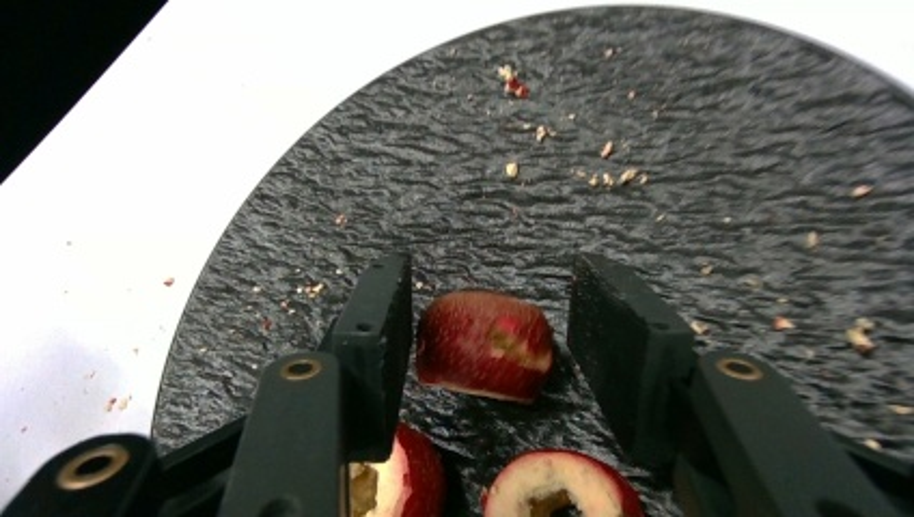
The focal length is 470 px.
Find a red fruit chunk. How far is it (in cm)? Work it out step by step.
Position in the image: (483, 337)
Edges: (419, 330), (553, 356)
Size in pixels = sqrt((553 - 419)^2 + (356 - 330)^2) = 136 px
True size ≈ 2.6 cm
Distance from the camera = focal length * true size / size in pixels = 470 * 2.6 / 136 = 9.0 cm
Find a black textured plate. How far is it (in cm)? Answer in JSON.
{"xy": [757, 123], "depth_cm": 11.0}
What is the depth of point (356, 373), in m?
0.068
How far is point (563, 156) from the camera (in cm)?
13.6
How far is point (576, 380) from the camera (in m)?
0.102
